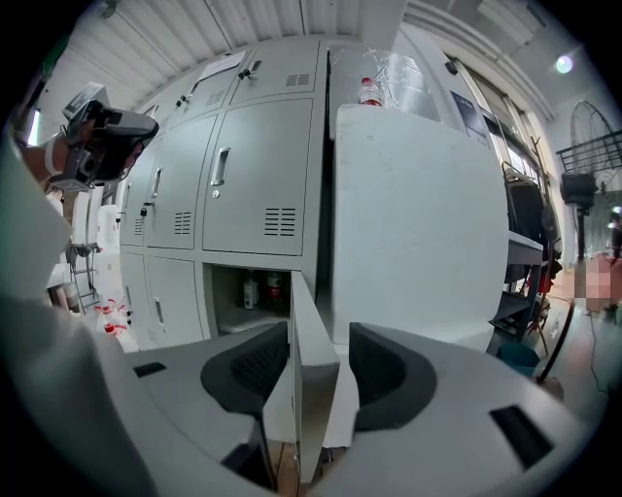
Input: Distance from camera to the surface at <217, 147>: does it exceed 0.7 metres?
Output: no
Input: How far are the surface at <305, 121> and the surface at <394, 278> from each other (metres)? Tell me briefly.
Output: Somewhere around 0.405 metres.
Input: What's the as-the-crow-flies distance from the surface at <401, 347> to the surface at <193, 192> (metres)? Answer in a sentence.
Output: My estimate is 0.499 metres.
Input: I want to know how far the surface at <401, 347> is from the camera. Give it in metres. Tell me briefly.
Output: About 0.061 metres.
